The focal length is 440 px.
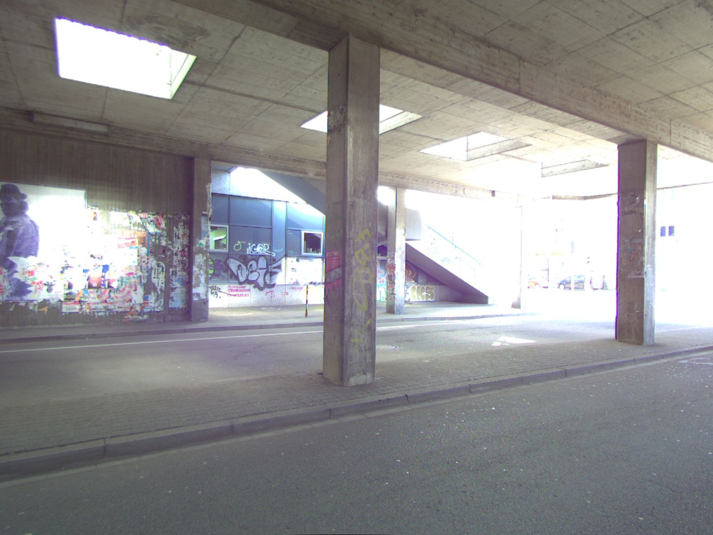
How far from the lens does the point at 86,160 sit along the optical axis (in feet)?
35.5

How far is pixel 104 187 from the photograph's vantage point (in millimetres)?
11065

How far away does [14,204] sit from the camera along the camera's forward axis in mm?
10053

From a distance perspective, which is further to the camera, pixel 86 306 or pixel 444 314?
pixel 444 314

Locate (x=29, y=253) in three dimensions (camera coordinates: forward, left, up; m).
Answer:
(10.21, 7.78, 0.33)

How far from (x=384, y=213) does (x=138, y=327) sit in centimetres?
926

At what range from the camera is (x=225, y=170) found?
16.2m

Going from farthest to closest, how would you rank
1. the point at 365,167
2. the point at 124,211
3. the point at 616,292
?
the point at 124,211 > the point at 616,292 > the point at 365,167

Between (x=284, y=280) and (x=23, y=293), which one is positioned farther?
(x=284, y=280)

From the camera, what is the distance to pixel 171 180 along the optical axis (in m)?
12.0

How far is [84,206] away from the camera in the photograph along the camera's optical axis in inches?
426

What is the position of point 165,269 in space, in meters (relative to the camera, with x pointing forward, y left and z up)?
(11.82, 5.23, -0.04)

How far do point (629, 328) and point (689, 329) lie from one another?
3.49 meters

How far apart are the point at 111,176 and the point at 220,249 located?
5.41 m

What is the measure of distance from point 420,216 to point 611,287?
40.5 feet

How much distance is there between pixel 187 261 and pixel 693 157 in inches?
511

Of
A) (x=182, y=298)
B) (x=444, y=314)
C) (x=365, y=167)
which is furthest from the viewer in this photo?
(x=444, y=314)

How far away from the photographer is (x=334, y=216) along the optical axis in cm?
532

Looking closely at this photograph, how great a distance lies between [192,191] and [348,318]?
8.55m

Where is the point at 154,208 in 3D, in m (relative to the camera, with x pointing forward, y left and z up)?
(11.69, 5.46, 1.52)

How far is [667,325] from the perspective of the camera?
12.9 meters

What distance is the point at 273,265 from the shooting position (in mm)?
17310
